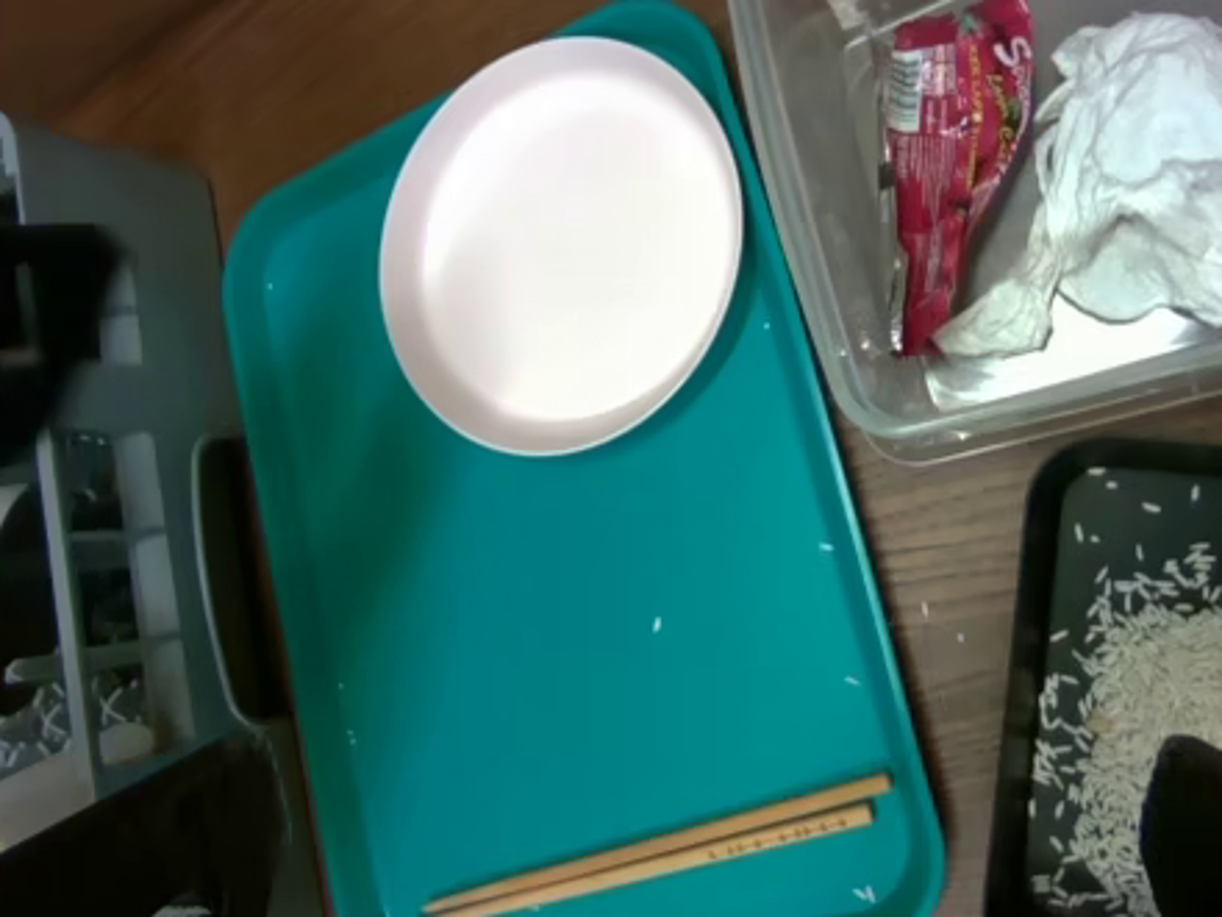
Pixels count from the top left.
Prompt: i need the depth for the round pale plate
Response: about 41.6 cm

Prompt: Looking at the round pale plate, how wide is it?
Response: about 18.8 cm

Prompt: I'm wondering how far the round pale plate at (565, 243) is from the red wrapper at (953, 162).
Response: about 17.9 cm

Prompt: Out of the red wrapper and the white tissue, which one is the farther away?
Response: the red wrapper

